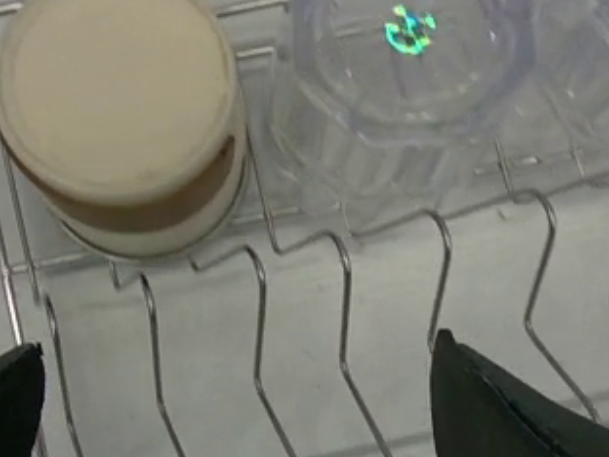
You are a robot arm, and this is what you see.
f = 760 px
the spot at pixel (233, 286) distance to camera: 0.303 m.
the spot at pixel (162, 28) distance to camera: 0.200 m.
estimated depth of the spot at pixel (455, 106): 0.201 m.
